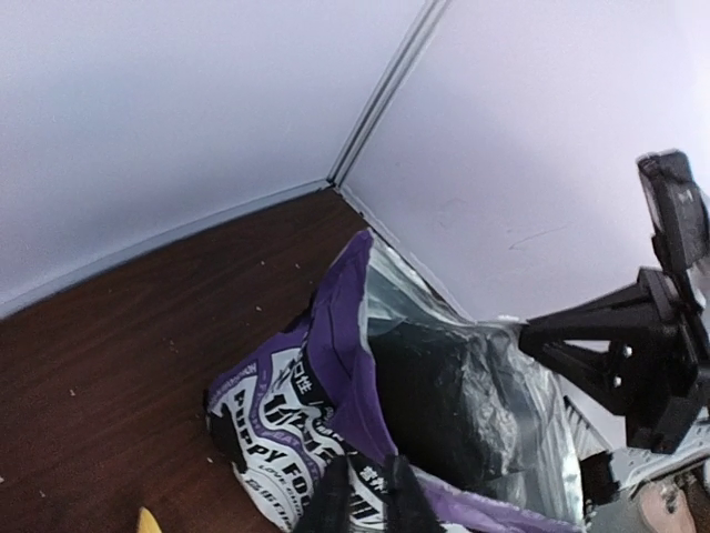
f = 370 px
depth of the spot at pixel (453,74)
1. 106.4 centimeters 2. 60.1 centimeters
2
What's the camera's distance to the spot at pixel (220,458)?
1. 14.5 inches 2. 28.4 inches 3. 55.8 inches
1
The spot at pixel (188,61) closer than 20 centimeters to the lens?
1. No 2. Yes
1
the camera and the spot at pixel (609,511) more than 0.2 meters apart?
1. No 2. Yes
2
